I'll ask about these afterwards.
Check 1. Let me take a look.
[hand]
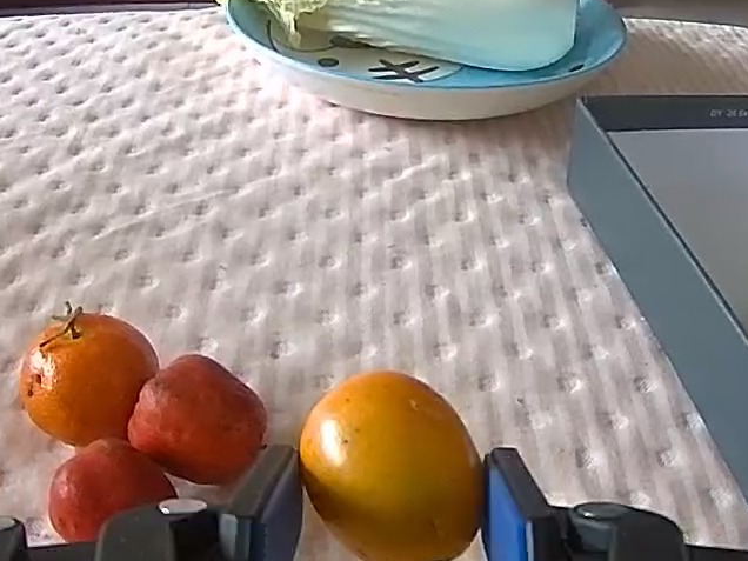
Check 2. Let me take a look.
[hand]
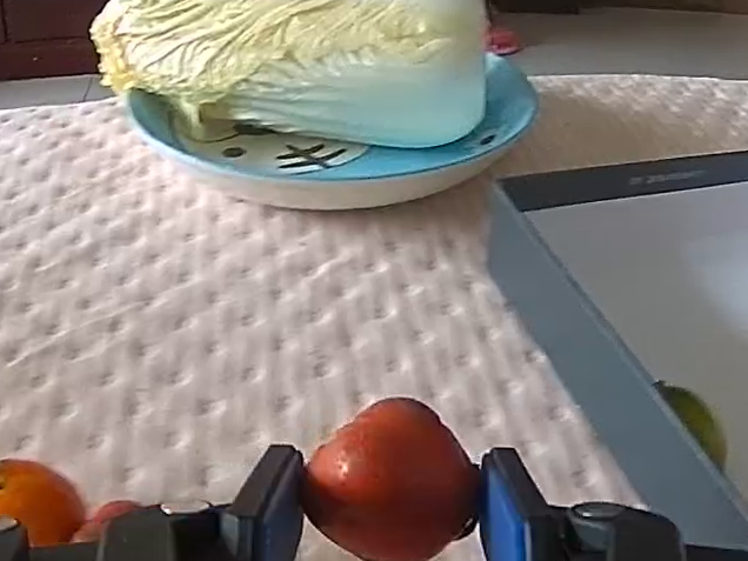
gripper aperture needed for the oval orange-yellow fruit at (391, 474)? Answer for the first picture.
35 millimeters
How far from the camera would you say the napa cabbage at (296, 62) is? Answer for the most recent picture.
398 millimeters
